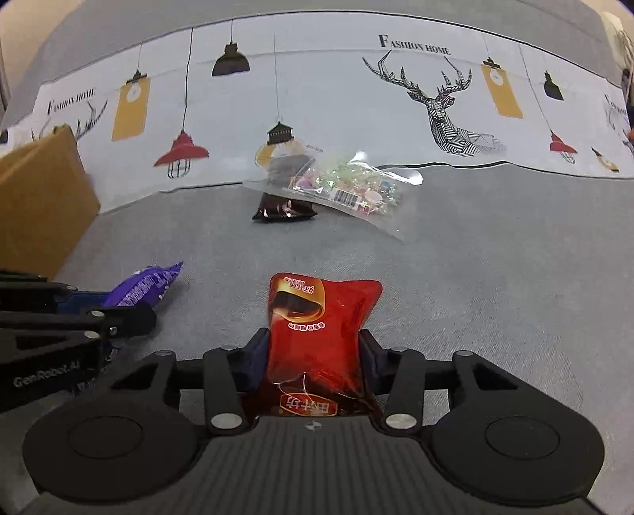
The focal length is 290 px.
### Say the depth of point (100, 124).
13.8 in

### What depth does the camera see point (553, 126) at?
14.8 in

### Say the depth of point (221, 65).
14.1 in

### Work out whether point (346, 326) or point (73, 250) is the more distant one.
point (73, 250)

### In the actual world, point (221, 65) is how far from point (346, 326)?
16.9 in

